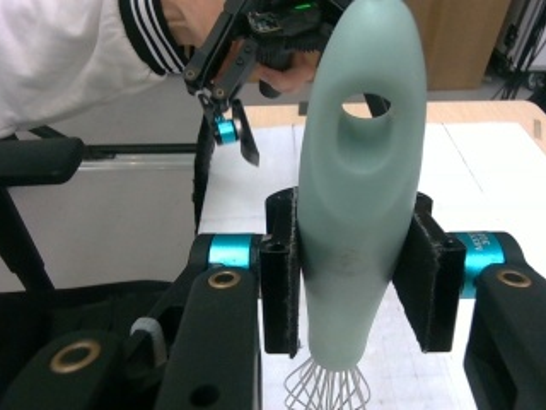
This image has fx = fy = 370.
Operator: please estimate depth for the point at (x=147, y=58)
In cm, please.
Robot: 34.3 centimeters
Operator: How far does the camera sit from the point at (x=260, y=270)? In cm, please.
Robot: 8.1 centimeters
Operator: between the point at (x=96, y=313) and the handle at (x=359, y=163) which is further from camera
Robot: The point at (x=96, y=313)
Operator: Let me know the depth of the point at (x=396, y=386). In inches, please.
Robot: 12.4 inches
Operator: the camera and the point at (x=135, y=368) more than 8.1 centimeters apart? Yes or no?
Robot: No
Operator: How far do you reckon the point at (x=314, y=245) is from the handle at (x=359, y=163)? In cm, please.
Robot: 2.4 centimeters
